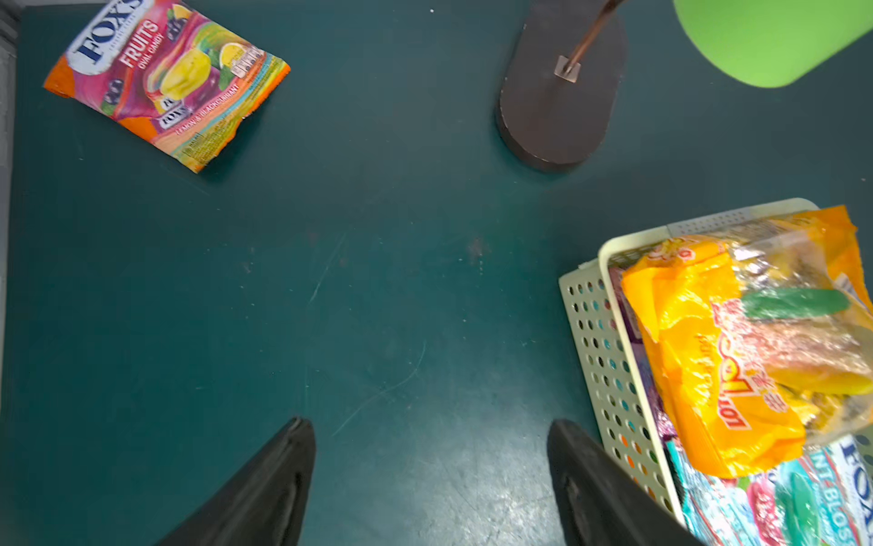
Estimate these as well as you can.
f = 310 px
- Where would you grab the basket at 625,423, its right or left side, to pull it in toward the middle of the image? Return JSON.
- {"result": "left"}
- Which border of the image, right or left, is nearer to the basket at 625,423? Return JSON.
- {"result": "right"}
